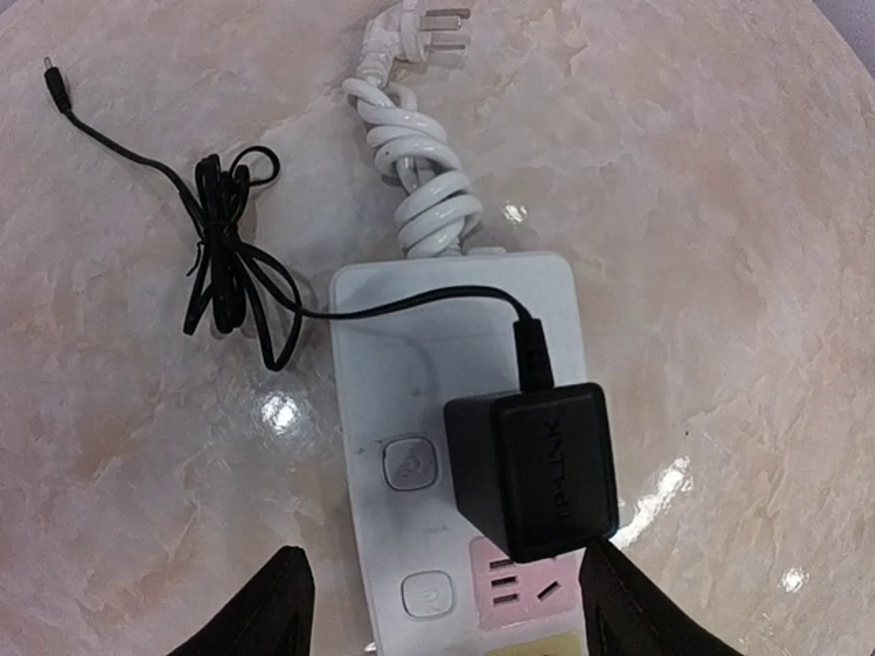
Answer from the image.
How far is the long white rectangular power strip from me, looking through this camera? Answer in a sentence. From where the picture was taken, the long white rectangular power strip is about 0.131 m away.
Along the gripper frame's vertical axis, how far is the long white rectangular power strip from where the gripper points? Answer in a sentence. The up/down move of the end effector in its own frame that lines it up with the long white rectangular power strip is 0.043 m down.
